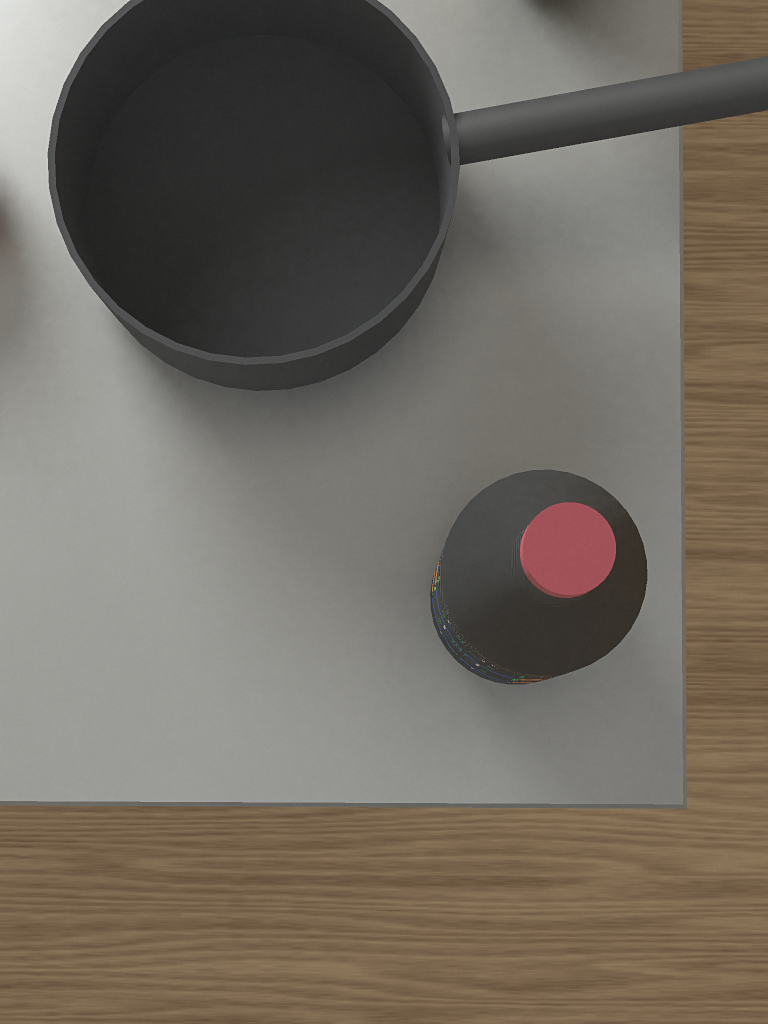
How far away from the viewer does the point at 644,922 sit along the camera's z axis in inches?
65.87

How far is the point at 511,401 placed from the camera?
1093 mm

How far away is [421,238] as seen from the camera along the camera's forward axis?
1.096 meters

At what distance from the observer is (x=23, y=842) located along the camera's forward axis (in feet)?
5.499

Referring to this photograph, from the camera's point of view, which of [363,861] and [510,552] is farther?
[363,861]

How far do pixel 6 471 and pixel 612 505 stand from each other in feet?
1.049

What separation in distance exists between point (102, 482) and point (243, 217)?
13.5 cm

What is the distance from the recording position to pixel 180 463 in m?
1.090

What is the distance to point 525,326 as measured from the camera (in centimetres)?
109.6

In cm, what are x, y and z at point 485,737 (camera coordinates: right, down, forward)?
(4.5, 10.0, 108.0)

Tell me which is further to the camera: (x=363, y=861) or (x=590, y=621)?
(x=363, y=861)

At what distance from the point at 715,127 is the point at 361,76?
0.671 meters

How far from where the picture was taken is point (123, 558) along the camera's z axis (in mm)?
1086

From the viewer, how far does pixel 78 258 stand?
100.2 centimetres

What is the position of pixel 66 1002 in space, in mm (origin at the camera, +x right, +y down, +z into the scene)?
(-217, 335, 1667)

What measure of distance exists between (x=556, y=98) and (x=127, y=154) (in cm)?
20.9

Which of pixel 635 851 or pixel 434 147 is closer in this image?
pixel 434 147
